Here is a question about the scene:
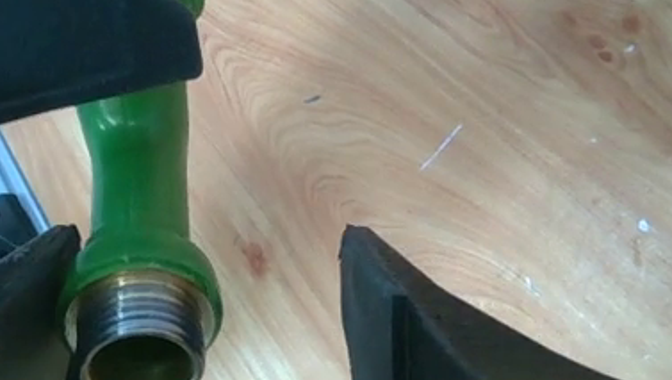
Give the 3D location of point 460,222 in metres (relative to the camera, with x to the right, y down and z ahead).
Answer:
(0.041, 0.010, 0.270)

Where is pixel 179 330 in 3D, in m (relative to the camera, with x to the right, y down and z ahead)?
(-0.024, 0.021, 0.117)

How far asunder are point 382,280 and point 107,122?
61 millimetres

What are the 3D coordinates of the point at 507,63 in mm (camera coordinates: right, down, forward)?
(55, -42, 257)

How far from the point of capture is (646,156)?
230 mm

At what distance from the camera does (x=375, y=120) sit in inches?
11.51

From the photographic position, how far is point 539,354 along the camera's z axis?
91 mm

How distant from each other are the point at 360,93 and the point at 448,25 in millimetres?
44

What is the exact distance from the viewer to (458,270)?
270 millimetres

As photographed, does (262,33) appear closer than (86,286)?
No

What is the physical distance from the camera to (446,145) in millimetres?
273

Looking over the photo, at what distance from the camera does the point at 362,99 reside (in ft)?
0.973

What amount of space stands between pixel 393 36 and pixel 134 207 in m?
0.175

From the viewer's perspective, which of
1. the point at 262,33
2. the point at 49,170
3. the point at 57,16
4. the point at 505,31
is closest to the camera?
the point at 57,16

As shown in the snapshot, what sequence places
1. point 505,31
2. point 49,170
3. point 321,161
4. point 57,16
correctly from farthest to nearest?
point 49,170 > point 321,161 > point 505,31 > point 57,16

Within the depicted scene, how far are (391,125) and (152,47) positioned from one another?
169 millimetres

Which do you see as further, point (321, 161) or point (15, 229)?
point (15, 229)

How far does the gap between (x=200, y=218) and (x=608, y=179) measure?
19.1 centimetres

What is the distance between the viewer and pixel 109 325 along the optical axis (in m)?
0.115

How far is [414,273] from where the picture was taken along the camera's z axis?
4.72 inches

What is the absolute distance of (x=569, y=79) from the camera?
0.800 feet

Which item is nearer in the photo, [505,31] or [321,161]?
[505,31]
